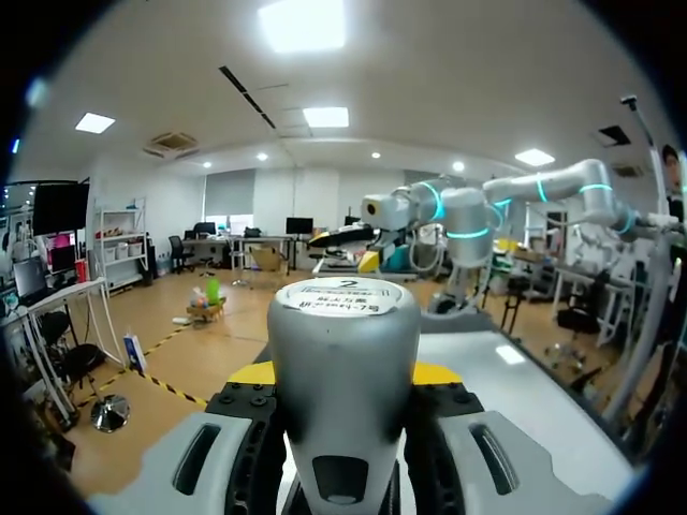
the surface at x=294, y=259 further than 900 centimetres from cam no
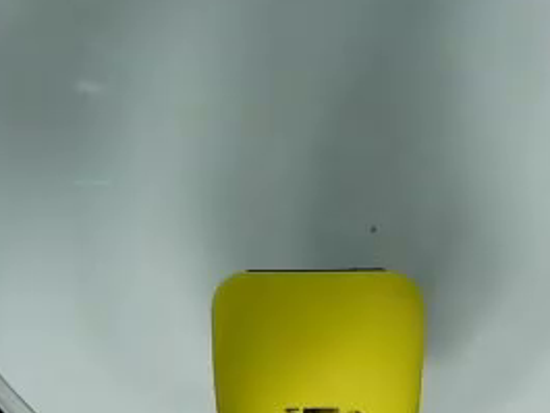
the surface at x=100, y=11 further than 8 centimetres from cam yes
